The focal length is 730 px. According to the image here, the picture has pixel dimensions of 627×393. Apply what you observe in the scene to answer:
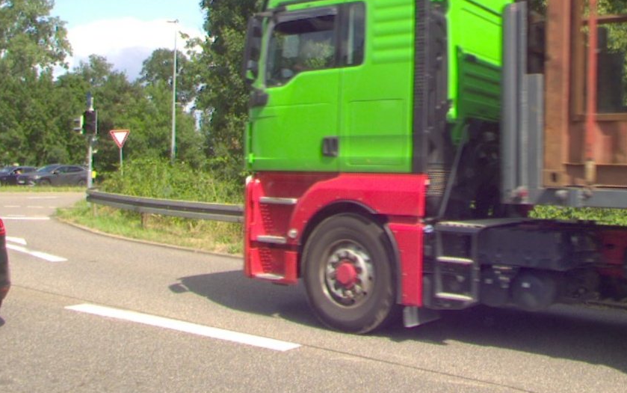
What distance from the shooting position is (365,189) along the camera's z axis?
6523 millimetres

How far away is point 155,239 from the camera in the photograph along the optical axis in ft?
47.7

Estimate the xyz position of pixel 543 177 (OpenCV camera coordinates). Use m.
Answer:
(1.76, -0.13, 5.45)

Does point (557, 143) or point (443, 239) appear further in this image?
point (443, 239)

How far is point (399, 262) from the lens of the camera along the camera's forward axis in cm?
627

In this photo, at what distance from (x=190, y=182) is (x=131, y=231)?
5561 millimetres

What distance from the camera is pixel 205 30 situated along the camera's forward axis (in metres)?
37.9

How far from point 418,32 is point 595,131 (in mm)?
1760

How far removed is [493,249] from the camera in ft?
19.4

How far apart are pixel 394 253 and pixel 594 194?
5.94 ft

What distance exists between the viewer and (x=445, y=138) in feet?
20.2

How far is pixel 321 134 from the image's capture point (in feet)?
22.4

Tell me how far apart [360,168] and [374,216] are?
1.43ft

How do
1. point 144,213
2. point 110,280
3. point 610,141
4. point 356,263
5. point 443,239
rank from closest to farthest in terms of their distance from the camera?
point 610,141
point 443,239
point 356,263
point 110,280
point 144,213

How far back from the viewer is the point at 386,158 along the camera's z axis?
21.0 feet

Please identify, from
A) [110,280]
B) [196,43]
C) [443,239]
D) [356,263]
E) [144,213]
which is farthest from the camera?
[196,43]

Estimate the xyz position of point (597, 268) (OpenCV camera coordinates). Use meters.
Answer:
(2.46, 0.60, 6.19)

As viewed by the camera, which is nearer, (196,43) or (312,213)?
(312,213)

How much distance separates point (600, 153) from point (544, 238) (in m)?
0.80

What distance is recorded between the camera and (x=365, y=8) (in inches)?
261

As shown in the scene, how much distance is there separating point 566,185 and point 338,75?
7.72 feet

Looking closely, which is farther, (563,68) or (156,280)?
(156,280)

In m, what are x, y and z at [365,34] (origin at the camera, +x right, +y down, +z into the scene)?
(0.48, -1.41, 6.55)
